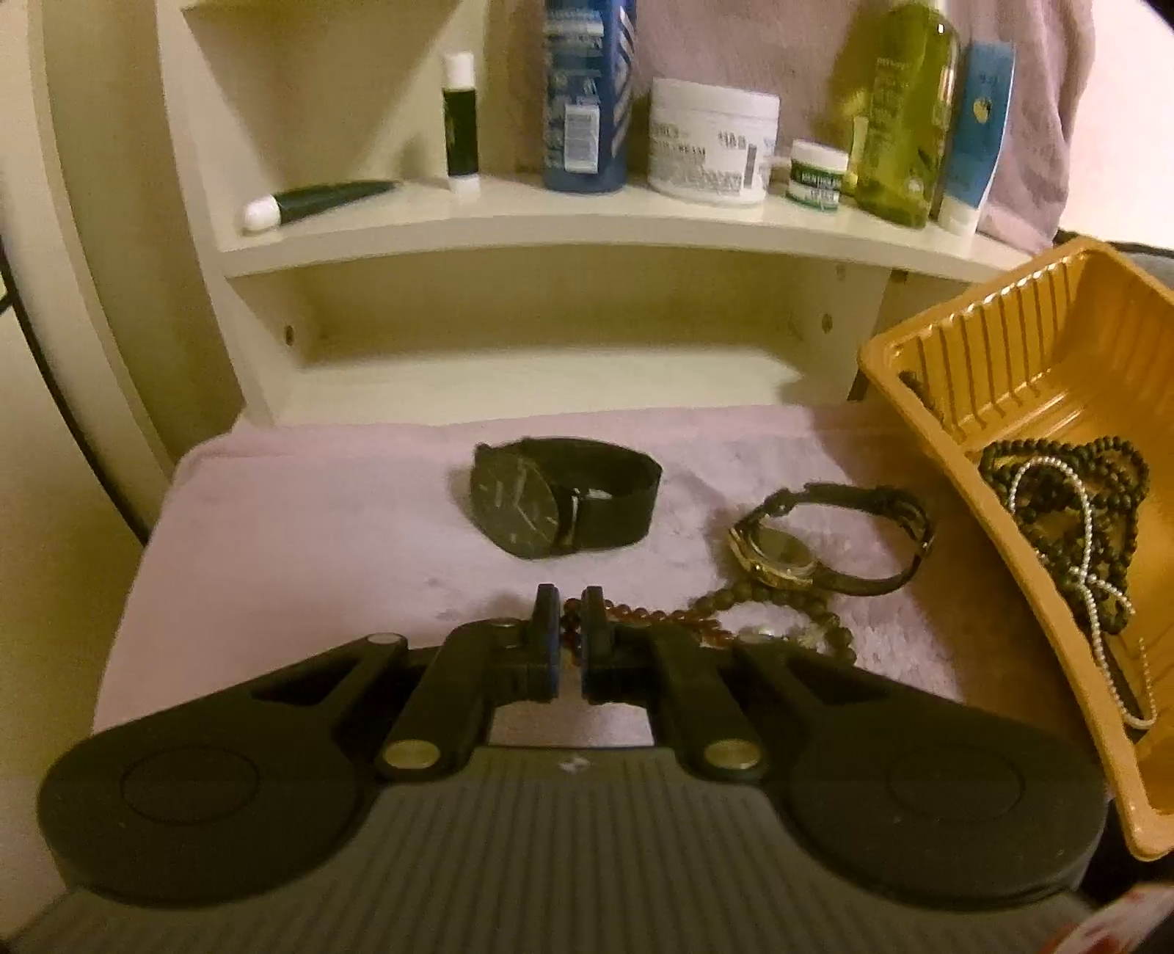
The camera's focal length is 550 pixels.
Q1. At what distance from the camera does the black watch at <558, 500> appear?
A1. I'd estimate 18.3 cm.

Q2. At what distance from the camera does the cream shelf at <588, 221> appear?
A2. I'd estimate 20.9 cm.

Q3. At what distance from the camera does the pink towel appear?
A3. I'd estimate 19.1 cm.

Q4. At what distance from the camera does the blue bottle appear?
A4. I'd estimate 19.6 cm.

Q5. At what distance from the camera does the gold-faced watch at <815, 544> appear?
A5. I'd estimate 20.3 cm.

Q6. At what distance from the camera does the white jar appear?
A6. I'd estimate 20.5 cm.

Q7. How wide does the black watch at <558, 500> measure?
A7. 4.4 cm or so.

